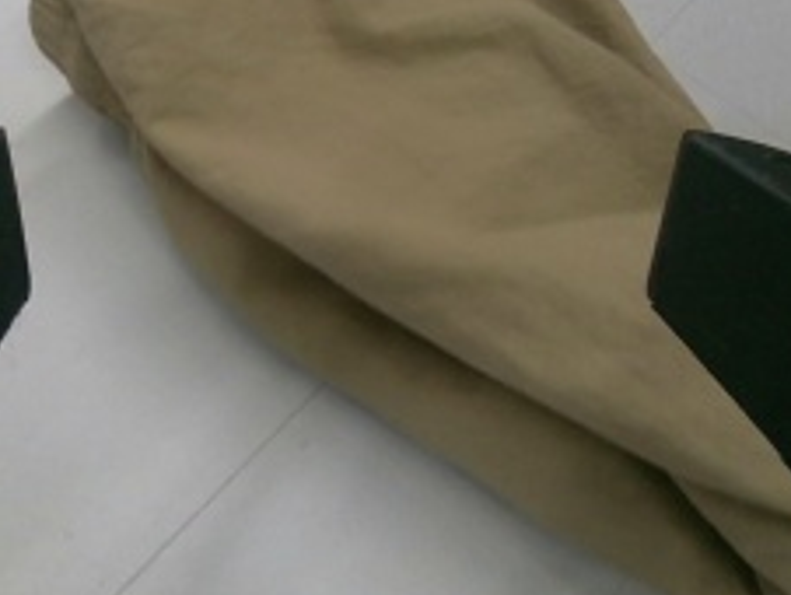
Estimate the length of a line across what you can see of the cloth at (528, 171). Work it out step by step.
True size ~ 13.1 cm
Edge pixels: (367, 407), (630, 23)
Apparent size = sqrt((630 - 367)**2 + (407 - 23)**2) = 465 px
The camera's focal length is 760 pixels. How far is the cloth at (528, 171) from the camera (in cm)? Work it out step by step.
Distance = focal length * true size / apparent size = 760 * 13.1 / 465 = 21.4 cm
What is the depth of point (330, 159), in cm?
19.1
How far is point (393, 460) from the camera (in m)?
0.21
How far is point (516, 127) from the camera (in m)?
0.20
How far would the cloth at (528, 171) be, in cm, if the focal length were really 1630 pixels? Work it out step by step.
Distance = focal length * true size / apparent size = 1630 * 13.1 / 465 = 45.9 cm
